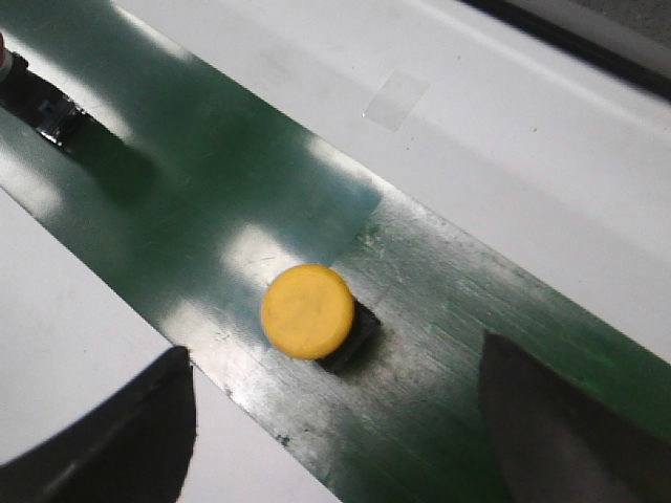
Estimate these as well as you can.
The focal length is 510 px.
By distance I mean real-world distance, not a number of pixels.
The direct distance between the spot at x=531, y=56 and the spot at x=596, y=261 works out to 156 millimetres.
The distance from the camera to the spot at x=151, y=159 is 325 millimetres.
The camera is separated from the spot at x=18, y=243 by 406 millimetres.
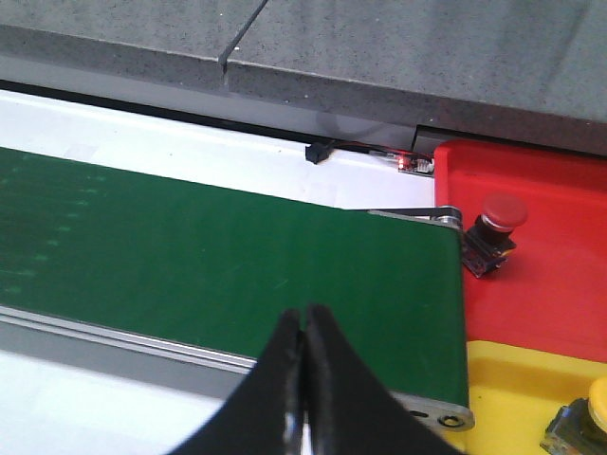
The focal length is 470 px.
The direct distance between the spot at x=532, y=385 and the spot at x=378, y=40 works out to 403 millimetres.
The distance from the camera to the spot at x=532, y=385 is 354 millimetres.
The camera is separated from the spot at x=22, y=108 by 585 millimetres.
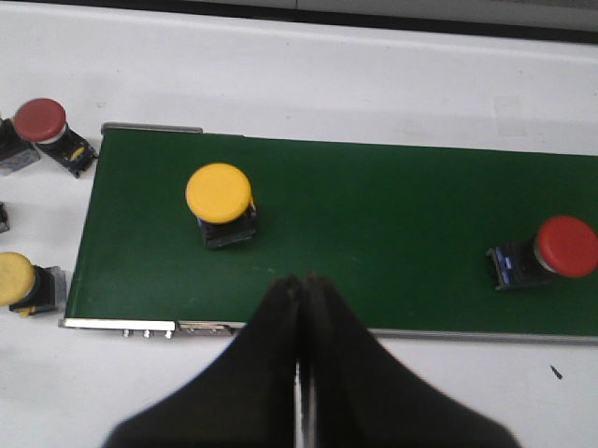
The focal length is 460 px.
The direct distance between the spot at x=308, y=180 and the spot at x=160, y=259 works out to 125 millimetres.
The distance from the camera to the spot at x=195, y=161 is 355 millimetres.
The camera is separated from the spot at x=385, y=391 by 68 millimetres.
